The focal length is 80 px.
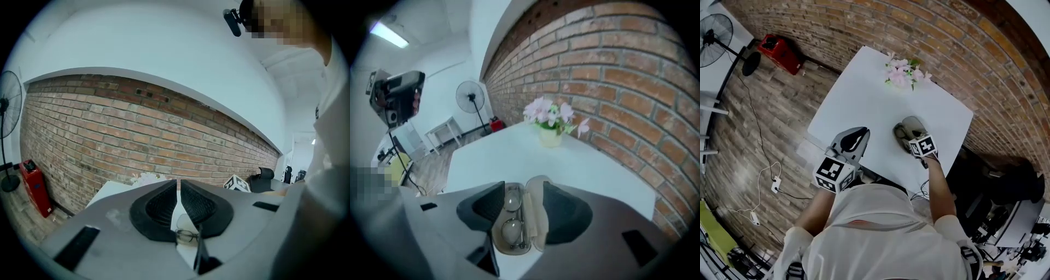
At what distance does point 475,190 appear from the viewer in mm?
73

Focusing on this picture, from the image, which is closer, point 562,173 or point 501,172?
point 562,173

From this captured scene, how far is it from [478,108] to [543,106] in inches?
86.81

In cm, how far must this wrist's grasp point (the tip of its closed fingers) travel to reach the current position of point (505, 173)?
18.1

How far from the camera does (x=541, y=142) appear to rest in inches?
13.96

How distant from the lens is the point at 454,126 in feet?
6.80

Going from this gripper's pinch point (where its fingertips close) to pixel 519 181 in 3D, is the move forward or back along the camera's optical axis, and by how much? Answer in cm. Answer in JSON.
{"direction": "forward", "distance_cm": 13.1}

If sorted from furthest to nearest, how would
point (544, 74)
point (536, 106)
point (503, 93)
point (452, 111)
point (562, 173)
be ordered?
point (452, 111) → point (503, 93) → point (544, 74) → point (536, 106) → point (562, 173)

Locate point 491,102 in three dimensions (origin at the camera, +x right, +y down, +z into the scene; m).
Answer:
(-0.835, -0.986, 1.906)

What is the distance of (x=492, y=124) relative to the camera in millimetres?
1360

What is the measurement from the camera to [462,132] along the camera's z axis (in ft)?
7.48

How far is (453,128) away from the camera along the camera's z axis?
206.5 cm

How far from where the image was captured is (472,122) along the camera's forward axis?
7.550 feet

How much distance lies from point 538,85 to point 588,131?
0.36 metres

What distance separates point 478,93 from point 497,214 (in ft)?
7.83

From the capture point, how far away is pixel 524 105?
0.66m

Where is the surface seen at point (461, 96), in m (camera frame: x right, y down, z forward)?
(-1.504, -1.063, 1.530)

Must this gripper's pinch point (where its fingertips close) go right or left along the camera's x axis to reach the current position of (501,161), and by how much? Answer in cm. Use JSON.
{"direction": "left", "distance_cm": 8.4}

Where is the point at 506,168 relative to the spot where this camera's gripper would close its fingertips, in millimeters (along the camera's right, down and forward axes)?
(-58, 45, 177)

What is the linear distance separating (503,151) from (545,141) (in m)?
0.19

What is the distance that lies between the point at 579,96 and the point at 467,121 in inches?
110.52

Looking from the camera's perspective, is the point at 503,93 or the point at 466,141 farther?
the point at 466,141

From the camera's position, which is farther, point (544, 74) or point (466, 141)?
point (466, 141)

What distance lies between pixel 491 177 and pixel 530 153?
0.555 feet

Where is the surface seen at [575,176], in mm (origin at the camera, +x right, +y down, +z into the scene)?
(155, 109, 218)

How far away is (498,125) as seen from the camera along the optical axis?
1423 mm

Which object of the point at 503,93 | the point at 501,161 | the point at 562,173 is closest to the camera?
the point at 562,173
